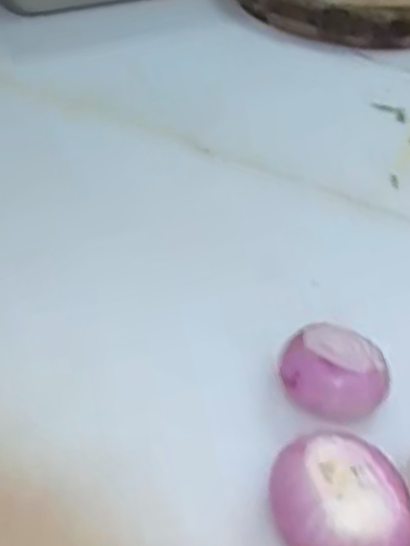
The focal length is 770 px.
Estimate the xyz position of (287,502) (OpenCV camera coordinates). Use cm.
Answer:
(5.6, 15.7, 57.4)

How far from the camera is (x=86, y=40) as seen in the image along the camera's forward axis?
113.6 cm

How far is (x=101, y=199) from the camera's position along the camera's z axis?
0.92 meters

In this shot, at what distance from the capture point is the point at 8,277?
92.9cm

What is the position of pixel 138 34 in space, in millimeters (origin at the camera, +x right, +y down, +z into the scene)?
(-105, -378, 1182)

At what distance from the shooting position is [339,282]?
828mm

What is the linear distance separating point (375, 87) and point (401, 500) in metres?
0.73

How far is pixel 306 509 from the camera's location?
569 mm

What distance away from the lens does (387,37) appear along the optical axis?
123.7 centimetres

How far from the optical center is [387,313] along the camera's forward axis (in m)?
0.82

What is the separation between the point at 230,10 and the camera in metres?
1.31

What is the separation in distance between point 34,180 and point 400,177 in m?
0.46

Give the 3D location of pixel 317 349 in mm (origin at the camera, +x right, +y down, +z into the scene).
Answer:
(94, 62, 678)

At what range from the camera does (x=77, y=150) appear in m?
0.98

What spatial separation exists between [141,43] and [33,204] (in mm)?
337
